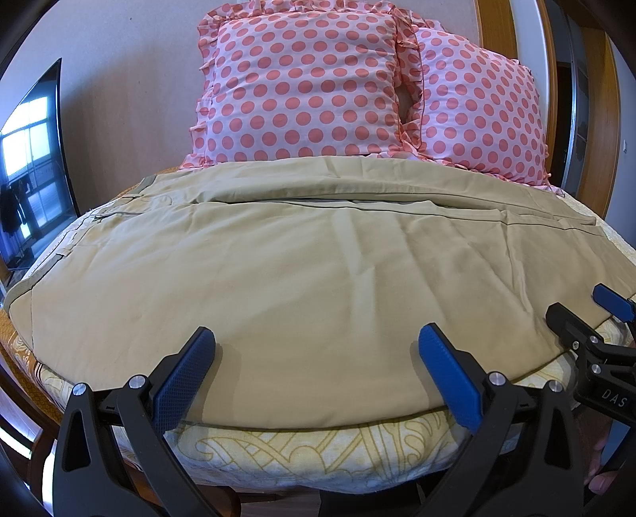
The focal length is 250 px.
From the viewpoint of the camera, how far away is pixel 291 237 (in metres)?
0.193

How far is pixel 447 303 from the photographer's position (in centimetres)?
12.8

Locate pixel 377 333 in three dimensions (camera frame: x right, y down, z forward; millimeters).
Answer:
(30, 37, 117)

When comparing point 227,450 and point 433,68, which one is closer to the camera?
point 227,450

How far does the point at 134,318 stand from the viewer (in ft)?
0.388

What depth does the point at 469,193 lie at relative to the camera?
30.3 cm

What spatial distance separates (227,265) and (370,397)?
0.408ft

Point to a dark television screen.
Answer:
(31,179)

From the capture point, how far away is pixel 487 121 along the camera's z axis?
363 mm

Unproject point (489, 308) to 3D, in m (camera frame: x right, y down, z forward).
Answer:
(0.106, 0.030, 0.122)

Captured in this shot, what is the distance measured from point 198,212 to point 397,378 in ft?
0.712

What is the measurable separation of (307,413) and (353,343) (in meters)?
0.041

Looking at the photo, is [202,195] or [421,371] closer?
[421,371]

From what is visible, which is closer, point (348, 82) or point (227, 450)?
point (227, 450)

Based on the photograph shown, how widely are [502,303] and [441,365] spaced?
82 mm

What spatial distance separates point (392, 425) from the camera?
79 millimetres

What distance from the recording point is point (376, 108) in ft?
1.342

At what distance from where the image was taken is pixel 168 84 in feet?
1.449
